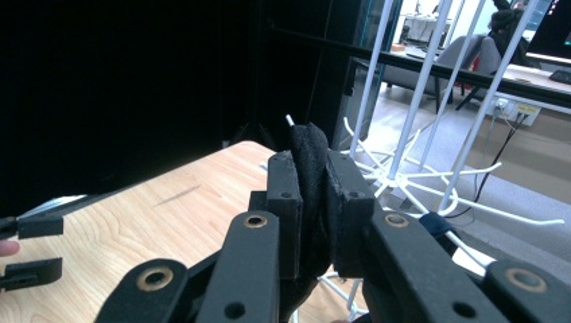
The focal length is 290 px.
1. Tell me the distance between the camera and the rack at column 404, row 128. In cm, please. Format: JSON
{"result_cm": 21.5}
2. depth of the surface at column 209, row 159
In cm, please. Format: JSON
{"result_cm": 61.1}
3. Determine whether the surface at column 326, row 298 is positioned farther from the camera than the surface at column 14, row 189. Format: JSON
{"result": false}
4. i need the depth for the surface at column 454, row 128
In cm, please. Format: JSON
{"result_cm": 264.7}
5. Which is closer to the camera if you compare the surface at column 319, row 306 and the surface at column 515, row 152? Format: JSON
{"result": "surface at column 319, row 306"}
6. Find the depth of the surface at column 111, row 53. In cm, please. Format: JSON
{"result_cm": 96.4}
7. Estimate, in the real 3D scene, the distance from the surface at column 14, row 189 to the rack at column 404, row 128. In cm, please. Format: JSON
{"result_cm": 115.6}
